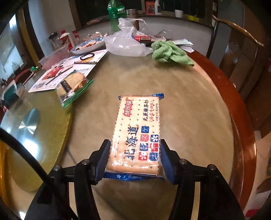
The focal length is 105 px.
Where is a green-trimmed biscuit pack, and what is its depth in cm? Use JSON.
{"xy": [74, 86], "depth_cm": 18.0}
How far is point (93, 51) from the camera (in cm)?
33.1
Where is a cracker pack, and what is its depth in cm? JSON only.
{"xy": [137, 133], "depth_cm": 11.8}
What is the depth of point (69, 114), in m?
0.172
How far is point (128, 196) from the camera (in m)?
0.107
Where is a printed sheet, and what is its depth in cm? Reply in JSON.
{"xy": [67, 69], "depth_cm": 27.0}
